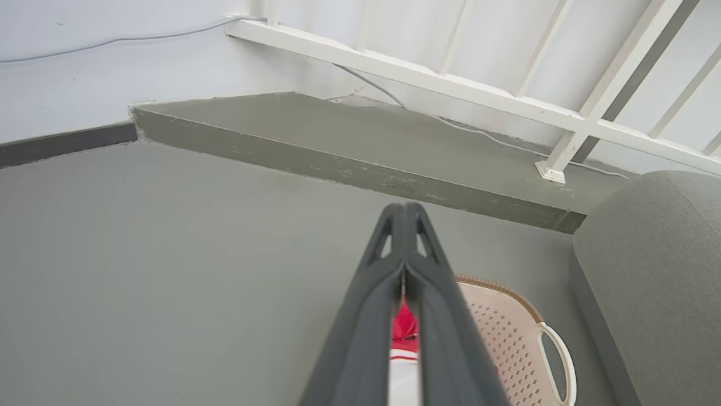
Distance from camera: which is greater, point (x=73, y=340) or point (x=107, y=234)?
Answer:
point (x=107, y=234)
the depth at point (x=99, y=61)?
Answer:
63 cm
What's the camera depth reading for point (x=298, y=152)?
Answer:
76 cm
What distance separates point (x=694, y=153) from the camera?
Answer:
81 cm
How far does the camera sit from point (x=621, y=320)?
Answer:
50 cm
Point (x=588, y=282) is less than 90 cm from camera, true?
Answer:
yep
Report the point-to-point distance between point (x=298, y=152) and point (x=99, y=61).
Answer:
38 cm
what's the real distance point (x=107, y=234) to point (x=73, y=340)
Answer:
18 cm
